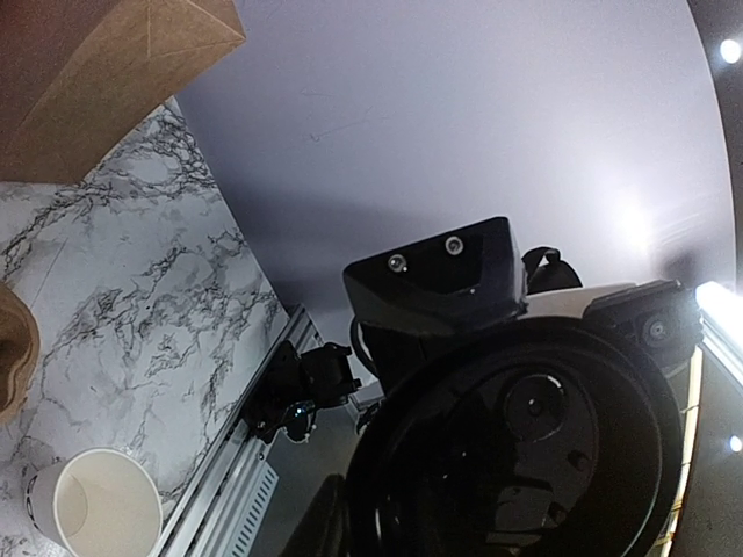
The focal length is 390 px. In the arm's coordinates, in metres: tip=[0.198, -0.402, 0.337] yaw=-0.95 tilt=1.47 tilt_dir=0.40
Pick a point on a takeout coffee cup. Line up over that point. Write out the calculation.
Takeout coffee cup: pixel (94, 504)
Spot straight below the gripper: (3, 492)
Offset right in the picture: about 0.074 m
Offset up in the picture: about 0.032 m, after correcting for the viewing angle (in raw pixels, the point is below the landing spot)
Picture right, in the arm's axes = (cos(yaw), sin(yaw)) = (cos(-0.95), sin(-0.95)) = (0.582, -0.813)
Picture up, in the arm's axes = (-sin(yaw), cos(yaw)) = (0.813, 0.582)
Move = offset right * picture right + offset up * picture up = 0.074 * (0.582, -0.813) + 0.032 * (0.813, 0.582) = (0.069, -0.042) m
New position = tip + move = (0.198, -0.402) + (0.069, -0.042) = (0.267, -0.444) m
Length of the move = sqrt(0.069^2 + (-0.042)^2) = 0.081 m
Lined up to begin with (within 0.02 m)? 0.081 >= 0.02, so no
